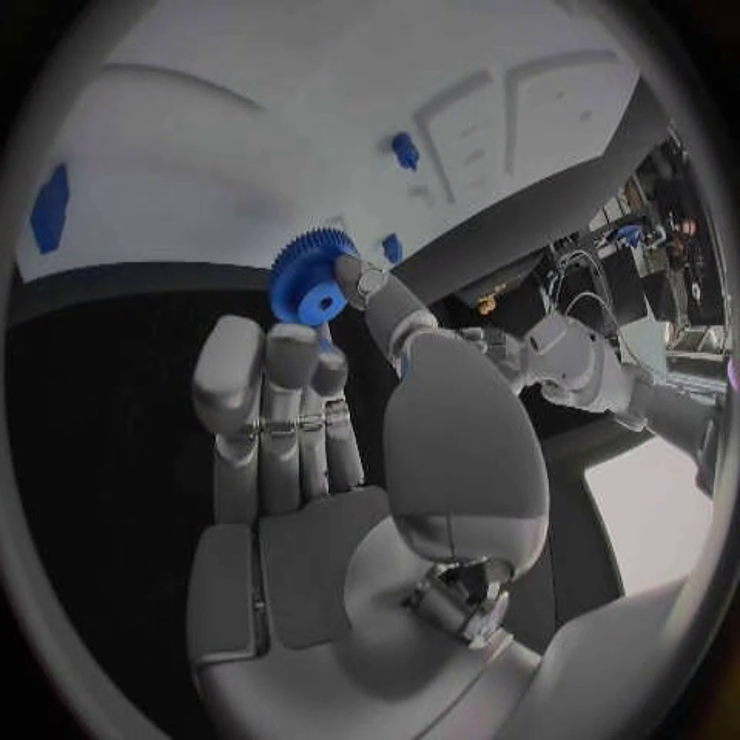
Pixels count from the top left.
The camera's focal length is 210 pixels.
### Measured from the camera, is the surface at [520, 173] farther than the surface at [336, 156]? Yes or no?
Yes

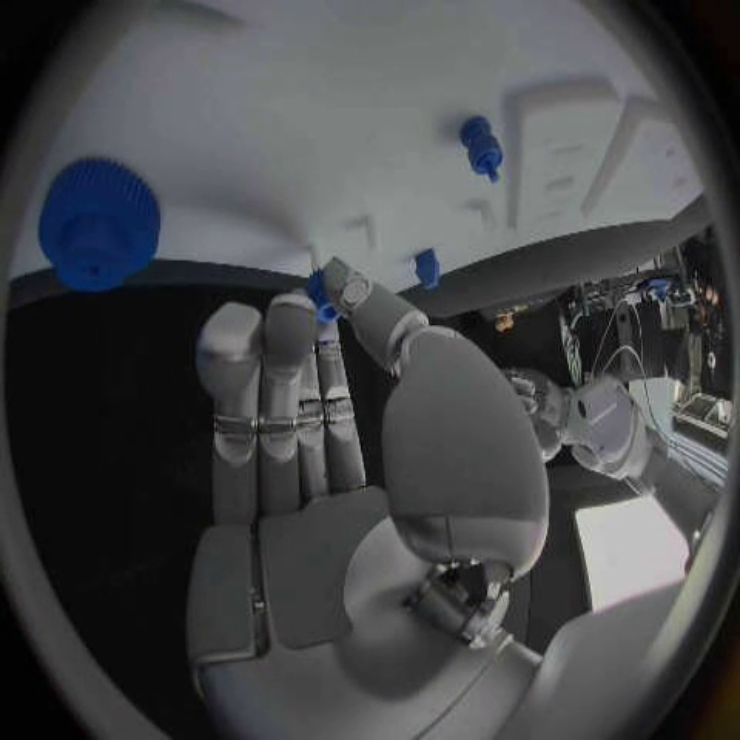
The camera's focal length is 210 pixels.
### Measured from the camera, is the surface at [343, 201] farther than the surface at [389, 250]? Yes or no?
No

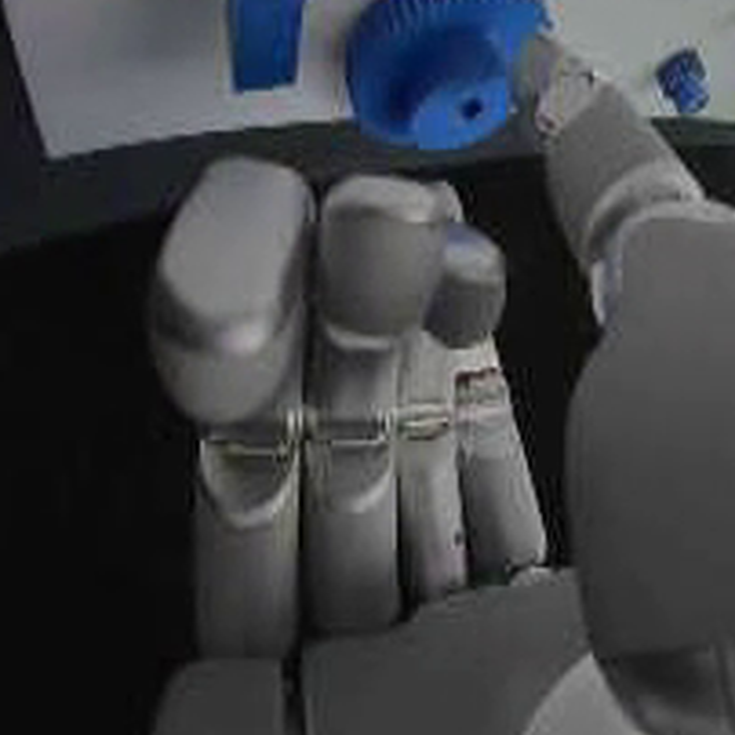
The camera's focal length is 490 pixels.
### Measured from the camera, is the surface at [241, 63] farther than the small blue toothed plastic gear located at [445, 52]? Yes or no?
No

